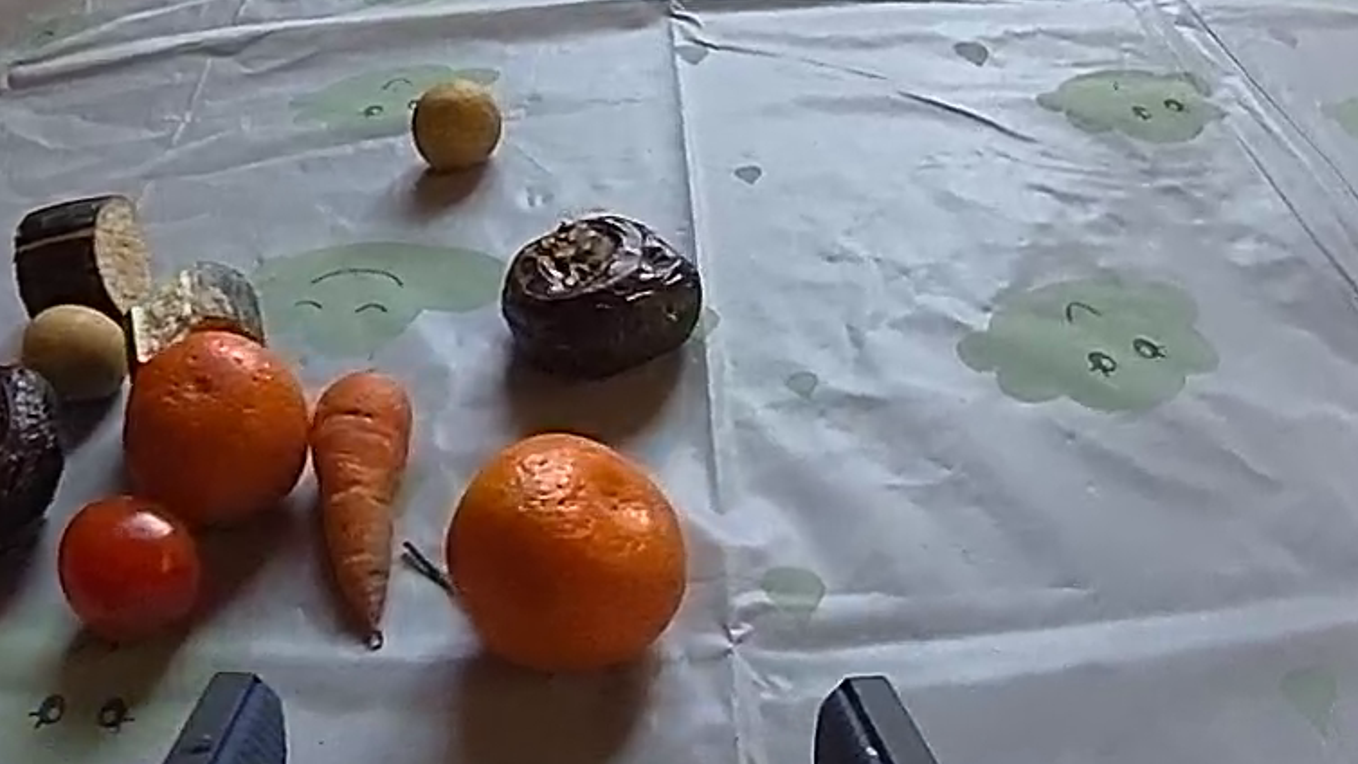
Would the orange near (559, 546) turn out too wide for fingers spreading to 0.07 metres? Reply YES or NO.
NO
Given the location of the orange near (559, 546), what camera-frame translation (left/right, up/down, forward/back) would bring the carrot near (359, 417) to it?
0.039 metres to the right; 0.020 metres down; 0.046 metres back
